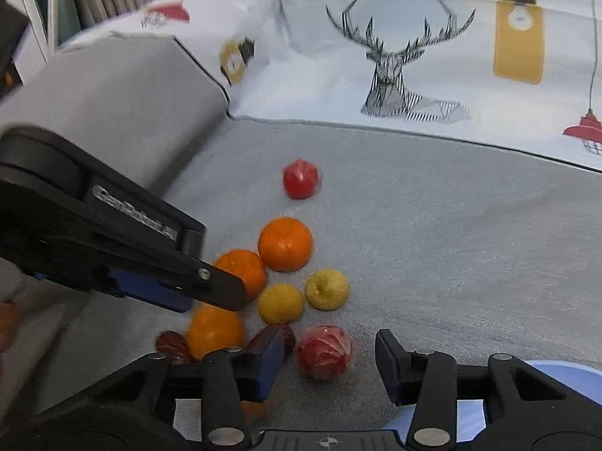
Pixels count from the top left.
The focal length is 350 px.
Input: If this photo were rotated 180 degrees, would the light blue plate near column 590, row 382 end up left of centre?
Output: Yes.
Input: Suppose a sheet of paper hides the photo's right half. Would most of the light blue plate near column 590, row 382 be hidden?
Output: Yes.
